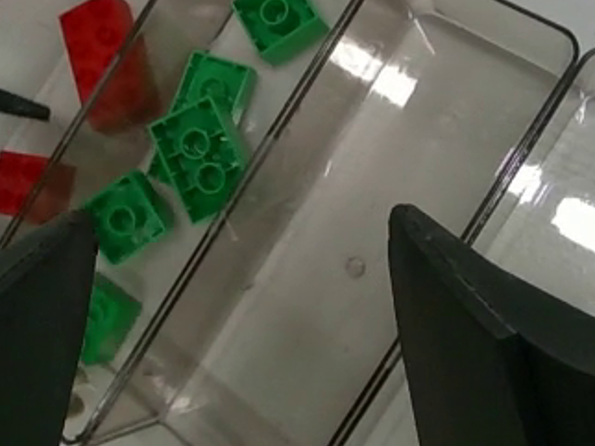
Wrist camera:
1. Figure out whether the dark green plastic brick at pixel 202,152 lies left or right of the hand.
I'd say left.
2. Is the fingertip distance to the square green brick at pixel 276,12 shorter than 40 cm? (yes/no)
yes
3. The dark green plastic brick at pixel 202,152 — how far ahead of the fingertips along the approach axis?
Looks like 11.6 cm.
